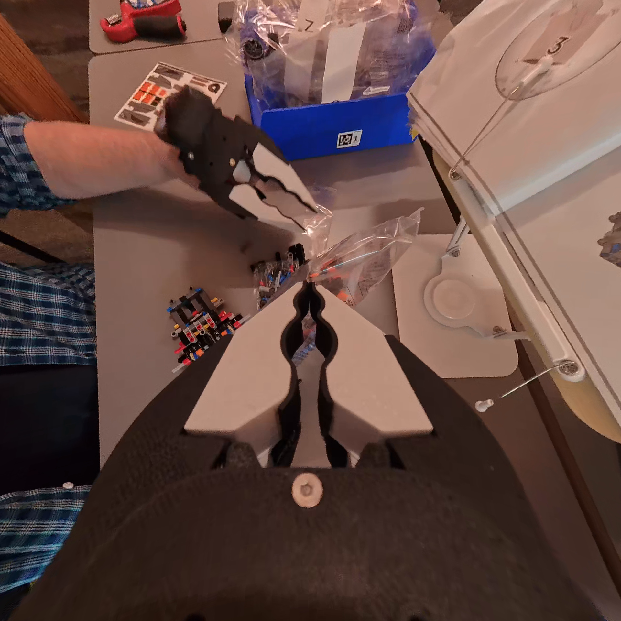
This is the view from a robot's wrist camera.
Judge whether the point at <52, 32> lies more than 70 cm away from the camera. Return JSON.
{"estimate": true}
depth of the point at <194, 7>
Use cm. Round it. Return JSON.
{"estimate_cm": 56}
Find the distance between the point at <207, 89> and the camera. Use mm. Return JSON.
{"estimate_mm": 501}
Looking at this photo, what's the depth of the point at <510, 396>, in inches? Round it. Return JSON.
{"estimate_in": 14}
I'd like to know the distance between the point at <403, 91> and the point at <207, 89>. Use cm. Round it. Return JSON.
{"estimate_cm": 37}
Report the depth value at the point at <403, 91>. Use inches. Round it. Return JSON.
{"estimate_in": 15}
